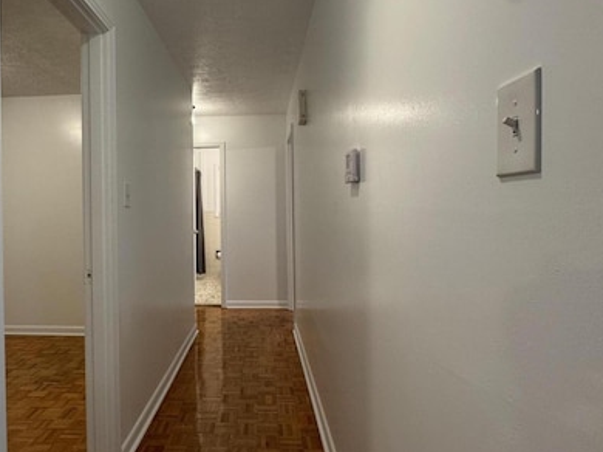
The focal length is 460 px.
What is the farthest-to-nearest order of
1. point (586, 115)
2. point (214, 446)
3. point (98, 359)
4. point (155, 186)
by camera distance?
point (155, 186), point (214, 446), point (98, 359), point (586, 115)

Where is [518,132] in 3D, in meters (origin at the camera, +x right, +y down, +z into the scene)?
(0.27, -0.12, 0.63)

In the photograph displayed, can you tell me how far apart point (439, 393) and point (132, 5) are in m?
2.26

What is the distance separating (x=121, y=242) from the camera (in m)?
2.00

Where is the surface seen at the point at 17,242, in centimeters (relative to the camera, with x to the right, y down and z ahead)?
(-279, 16, 412)

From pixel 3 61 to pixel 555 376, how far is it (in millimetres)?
3919

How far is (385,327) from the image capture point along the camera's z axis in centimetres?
124

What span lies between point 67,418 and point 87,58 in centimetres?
197

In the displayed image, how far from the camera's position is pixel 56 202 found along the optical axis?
4145mm

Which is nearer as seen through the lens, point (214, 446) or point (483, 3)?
point (483, 3)

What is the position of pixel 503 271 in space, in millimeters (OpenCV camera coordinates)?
(270, 62, 683)

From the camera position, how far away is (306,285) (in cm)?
325

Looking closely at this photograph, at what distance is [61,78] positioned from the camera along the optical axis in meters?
3.67

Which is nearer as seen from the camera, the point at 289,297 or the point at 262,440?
the point at 262,440

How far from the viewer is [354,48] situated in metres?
1.55

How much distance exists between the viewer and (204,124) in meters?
5.28

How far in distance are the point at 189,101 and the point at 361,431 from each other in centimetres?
319

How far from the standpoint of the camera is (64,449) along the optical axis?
2117 mm

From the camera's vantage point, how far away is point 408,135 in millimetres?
1052

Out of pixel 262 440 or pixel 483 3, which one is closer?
pixel 483 3

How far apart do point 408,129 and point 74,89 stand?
12.7 ft

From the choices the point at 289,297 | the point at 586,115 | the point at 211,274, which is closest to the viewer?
the point at 586,115

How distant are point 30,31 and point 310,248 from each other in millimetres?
2309
